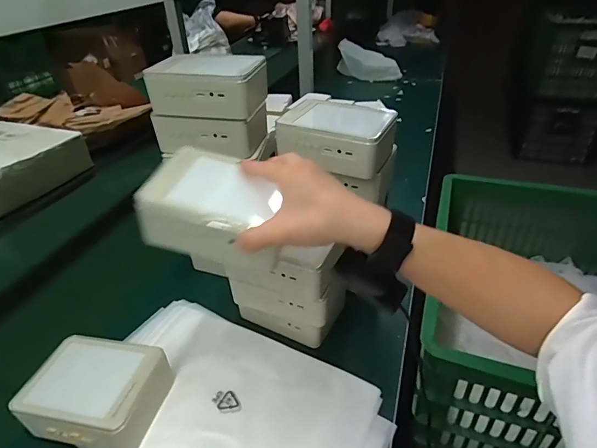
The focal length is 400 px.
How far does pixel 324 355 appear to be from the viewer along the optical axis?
0.561 m

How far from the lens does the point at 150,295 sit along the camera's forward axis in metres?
0.638

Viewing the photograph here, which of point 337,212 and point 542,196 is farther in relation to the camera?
point 542,196

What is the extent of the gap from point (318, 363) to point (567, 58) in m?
2.468

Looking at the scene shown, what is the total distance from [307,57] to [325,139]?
842 millimetres

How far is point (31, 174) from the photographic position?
2.902 ft

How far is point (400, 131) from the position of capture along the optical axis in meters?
1.235

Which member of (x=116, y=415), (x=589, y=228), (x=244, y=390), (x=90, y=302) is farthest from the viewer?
(x=589, y=228)

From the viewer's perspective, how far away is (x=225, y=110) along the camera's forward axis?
516 mm

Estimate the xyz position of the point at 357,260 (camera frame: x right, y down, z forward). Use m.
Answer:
(0.053, 0.033, 0.355)

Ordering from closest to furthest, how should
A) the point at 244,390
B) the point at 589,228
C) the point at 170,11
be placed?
the point at 244,390
the point at 589,228
the point at 170,11

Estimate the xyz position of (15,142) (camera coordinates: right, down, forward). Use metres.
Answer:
(-0.645, -0.185, 0.923)

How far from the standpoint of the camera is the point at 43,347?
554 mm

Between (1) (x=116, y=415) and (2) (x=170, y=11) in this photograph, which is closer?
(1) (x=116, y=415)

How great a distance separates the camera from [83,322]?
583 millimetres

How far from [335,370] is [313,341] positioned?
0.181 ft

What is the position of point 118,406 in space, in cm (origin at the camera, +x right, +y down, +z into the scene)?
(-19.0, 19.4, 42.6)

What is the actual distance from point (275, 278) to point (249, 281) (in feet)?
0.146

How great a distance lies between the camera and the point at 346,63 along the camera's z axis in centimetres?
157.5

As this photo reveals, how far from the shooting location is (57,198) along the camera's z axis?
2.912ft

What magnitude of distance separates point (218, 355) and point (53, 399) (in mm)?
187

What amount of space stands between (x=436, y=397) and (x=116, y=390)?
15.34 inches

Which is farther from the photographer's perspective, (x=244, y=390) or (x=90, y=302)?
(x=90, y=302)
